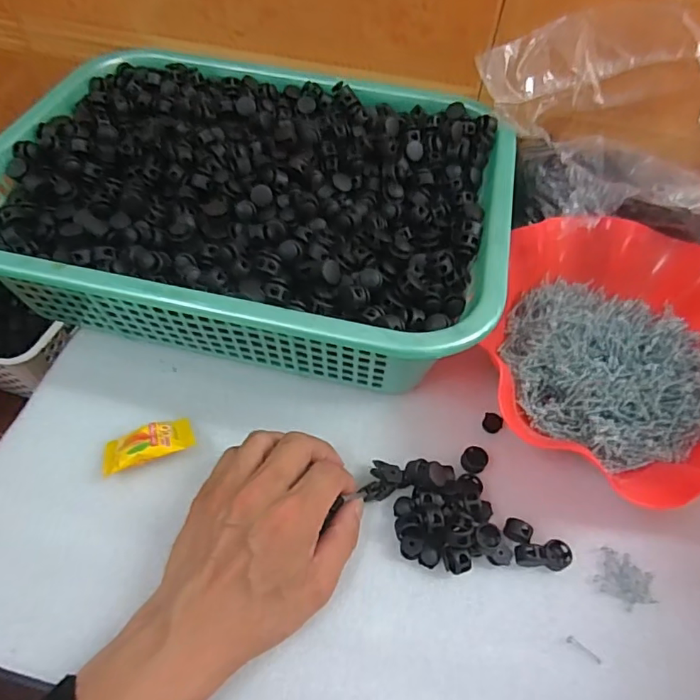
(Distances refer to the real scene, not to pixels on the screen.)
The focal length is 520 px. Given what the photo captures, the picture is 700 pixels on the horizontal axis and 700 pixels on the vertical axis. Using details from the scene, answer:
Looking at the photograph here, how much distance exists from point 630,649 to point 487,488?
0.379ft

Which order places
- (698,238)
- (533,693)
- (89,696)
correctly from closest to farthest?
(89,696) < (533,693) < (698,238)

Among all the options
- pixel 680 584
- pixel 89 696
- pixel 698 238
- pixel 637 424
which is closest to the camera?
pixel 89 696

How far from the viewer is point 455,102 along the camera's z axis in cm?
46.4

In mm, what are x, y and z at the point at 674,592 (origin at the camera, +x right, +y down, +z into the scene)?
(195, 147, 317)

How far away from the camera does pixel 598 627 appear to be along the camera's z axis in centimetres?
30.5

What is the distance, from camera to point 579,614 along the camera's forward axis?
0.310m

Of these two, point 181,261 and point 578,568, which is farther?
point 181,261

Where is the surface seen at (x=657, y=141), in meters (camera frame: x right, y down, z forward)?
(0.263, -0.178, 0.462)

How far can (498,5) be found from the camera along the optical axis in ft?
1.372

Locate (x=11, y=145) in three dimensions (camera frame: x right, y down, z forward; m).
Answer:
(-0.262, -0.157, 0.401)

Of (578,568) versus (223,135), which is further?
(223,135)

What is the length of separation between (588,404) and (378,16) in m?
0.350

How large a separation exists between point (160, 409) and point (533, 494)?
26.7 centimetres

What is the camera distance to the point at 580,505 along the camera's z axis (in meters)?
0.349

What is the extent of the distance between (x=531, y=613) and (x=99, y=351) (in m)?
0.350

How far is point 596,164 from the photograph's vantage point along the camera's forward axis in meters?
0.393

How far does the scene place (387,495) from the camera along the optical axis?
34.2cm

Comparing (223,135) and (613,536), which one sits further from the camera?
(223,135)

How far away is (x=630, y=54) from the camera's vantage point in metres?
0.413

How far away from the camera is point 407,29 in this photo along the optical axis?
0.442m

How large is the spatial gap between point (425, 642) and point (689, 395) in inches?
9.81

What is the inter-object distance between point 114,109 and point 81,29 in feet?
0.494
